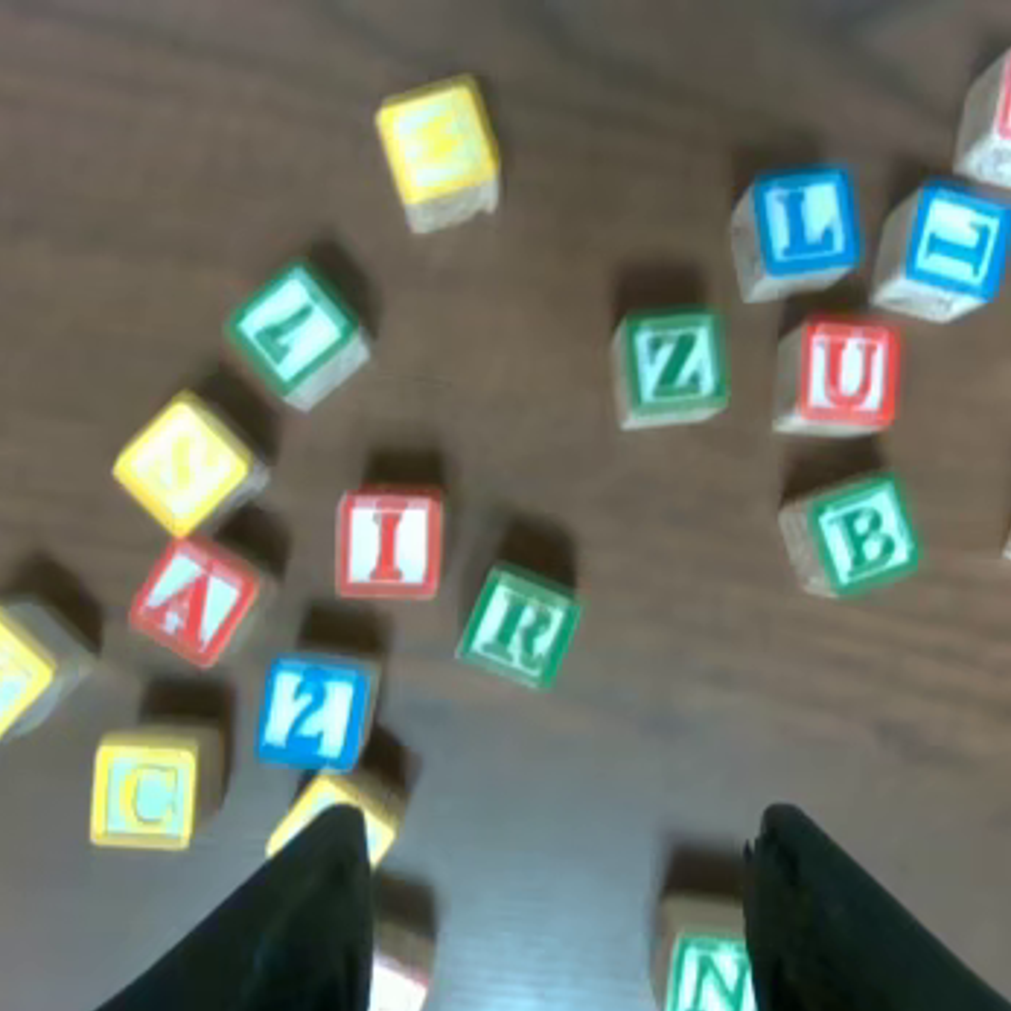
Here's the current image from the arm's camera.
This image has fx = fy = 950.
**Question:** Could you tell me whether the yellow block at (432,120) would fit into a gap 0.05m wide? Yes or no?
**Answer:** yes

